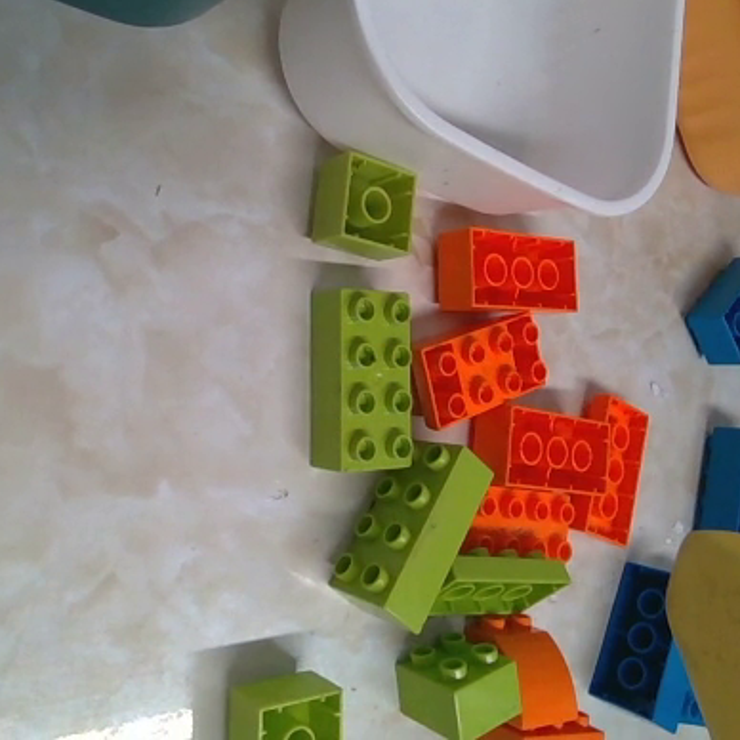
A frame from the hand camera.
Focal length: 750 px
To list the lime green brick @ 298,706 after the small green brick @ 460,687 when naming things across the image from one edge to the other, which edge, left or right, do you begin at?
right
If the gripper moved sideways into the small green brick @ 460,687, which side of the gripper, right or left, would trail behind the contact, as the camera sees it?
left
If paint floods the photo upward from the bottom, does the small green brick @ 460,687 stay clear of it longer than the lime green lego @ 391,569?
no
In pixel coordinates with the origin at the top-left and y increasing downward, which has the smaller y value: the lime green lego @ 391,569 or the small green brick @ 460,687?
the lime green lego
